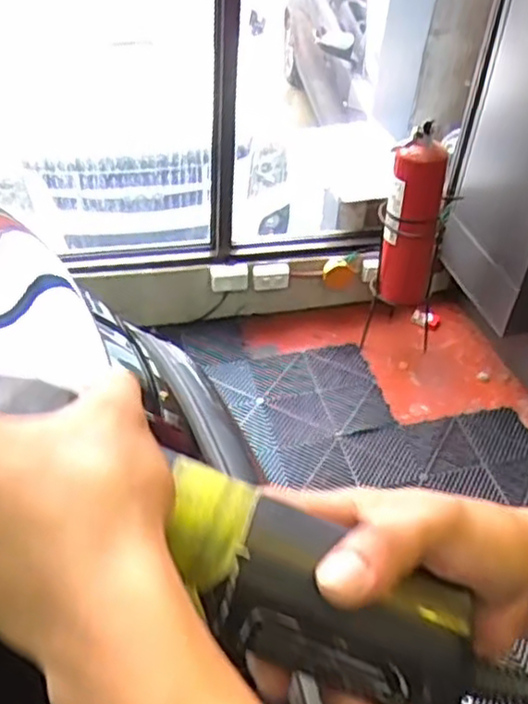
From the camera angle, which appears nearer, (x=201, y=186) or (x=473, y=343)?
(x=473, y=343)

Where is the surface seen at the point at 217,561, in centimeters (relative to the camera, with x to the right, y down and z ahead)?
(-1.8, 8.0, 27.3)

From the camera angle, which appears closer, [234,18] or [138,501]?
[138,501]

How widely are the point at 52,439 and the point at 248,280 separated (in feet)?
6.38

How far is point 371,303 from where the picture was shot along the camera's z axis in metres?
2.24

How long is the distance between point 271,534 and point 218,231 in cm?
190.1

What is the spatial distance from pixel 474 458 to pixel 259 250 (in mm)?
871

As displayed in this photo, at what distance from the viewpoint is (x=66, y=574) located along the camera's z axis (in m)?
0.22

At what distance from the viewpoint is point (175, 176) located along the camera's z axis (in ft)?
8.32

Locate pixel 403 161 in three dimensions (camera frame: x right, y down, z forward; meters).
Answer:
(0.357, -0.487, 1.777)

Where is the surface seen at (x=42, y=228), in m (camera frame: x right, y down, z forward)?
(-0.895, -0.498, 2.810)

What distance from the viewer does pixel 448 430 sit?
2001mm

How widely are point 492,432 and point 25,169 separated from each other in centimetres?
188.3

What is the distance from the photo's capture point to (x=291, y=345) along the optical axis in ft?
7.34

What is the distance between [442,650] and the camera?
0.915 feet

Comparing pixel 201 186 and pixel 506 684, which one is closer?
pixel 506 684

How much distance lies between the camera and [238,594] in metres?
0.28

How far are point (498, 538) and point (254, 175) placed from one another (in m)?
2.66

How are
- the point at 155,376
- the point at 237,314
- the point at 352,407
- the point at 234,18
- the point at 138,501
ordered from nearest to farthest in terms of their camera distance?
1. the point at 138,501
2. the point at 155,376
3. the point at 234,18
4. the point at 352,407
5. the point at 237,314

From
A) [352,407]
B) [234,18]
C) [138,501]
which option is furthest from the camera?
[352,407]

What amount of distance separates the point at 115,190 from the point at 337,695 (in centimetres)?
257.1

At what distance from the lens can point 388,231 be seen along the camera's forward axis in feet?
6.32

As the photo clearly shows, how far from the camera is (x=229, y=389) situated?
2092 millimetres
